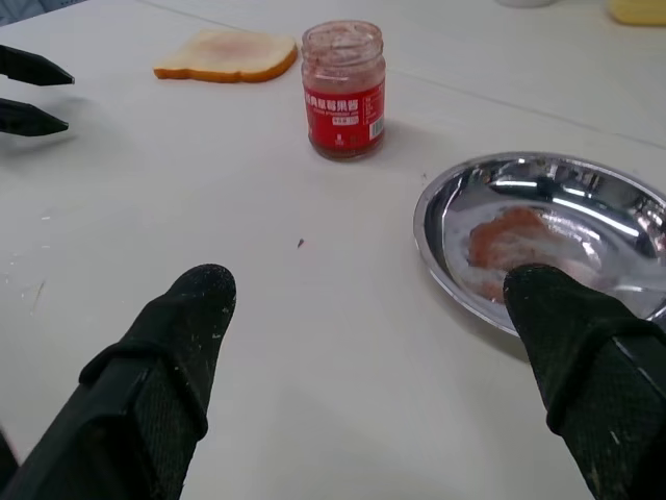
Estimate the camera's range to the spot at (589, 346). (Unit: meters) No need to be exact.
0.07
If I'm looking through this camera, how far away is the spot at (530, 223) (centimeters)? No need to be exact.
25
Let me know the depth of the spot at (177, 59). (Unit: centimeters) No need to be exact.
45
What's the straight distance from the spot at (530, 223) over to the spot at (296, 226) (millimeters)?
145
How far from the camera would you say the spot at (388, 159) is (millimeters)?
311
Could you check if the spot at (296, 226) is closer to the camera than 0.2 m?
no
